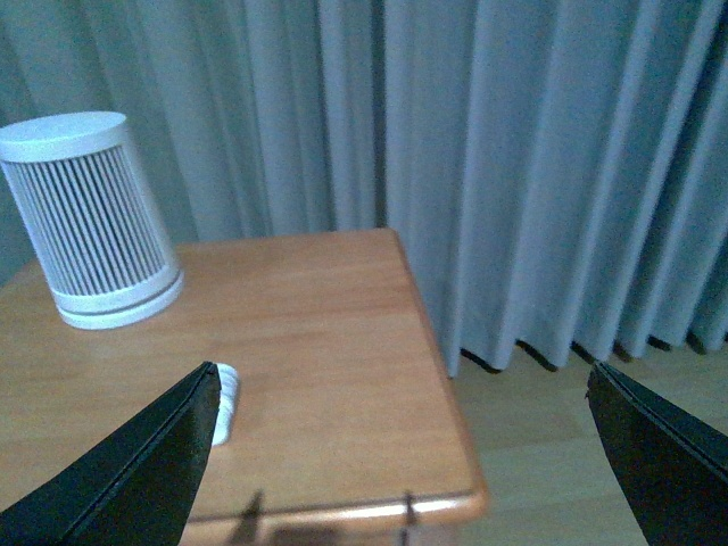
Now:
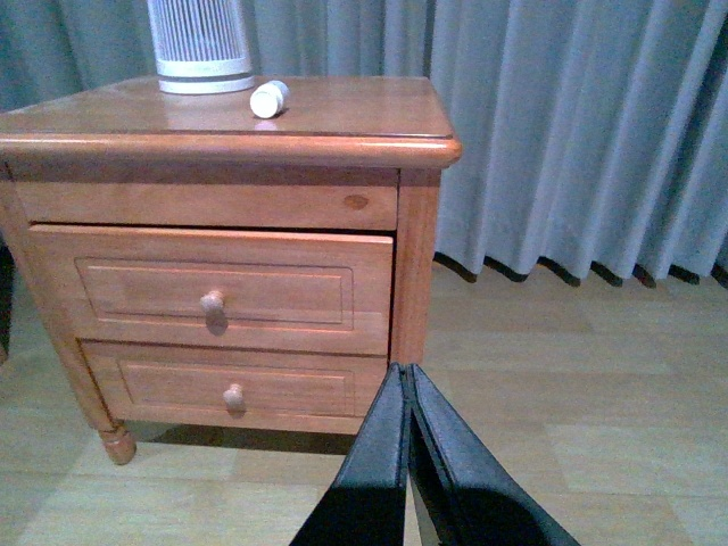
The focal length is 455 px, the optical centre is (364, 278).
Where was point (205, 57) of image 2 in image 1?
[112, 284]
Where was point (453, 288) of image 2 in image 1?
hidden
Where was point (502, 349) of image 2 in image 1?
[496, 476]
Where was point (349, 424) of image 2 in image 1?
out of view
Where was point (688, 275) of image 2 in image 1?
[662, 339]
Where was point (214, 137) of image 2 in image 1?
hidden
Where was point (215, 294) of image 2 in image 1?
out of view
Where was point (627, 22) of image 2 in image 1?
[592, 119]
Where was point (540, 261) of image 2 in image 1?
[514, 338]
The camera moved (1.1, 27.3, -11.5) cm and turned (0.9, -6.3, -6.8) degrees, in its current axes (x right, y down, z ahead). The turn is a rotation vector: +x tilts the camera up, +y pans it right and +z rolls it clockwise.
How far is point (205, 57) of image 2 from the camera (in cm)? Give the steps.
Same point in image 1: (112, 284)
Lens distortion: small
Without the rotation = (112, 284) rotated by (-0.9, 6.3, 6.8) degrees = (174, 265)
Shift in y = 265 − 57 = 208 px
Pixels from centre = 265 − 278 = -13 px
Depth = (focal length × move down − pixels from centre × move ahead) / shift = (455 × 27.3 − (-13) × (-11.5)) / 208 = (12421.5 − 149.5) / 208 = 12272 / 208 = 59.0 cm
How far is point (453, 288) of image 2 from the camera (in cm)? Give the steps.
Same point in image 1: hidden, so can't triangulate
Depth ≈ 112.1 cm
